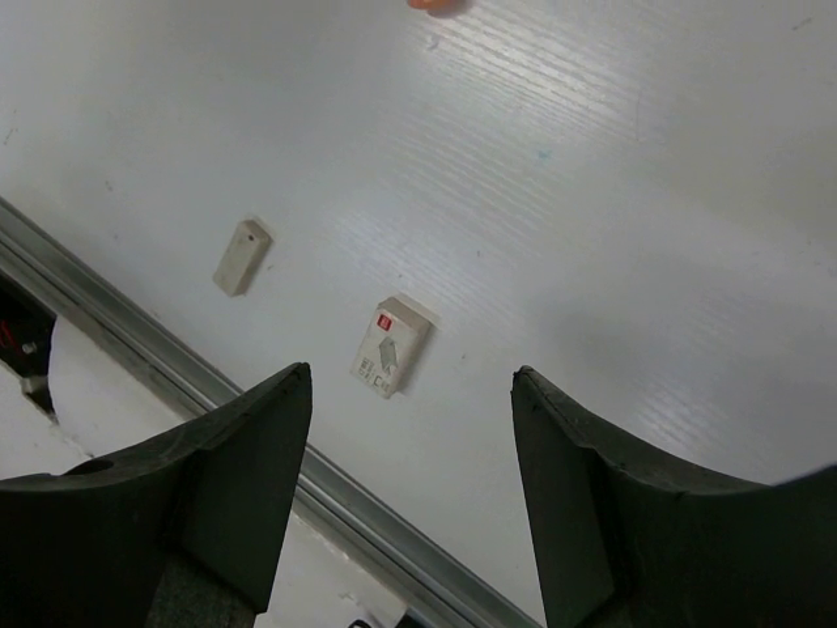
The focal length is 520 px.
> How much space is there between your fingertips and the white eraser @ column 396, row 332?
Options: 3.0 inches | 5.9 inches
5.9 inches
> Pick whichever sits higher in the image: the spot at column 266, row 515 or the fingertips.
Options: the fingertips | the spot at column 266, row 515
the fingertips
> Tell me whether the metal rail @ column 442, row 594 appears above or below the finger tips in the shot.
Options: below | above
below
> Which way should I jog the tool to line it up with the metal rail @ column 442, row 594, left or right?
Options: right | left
right
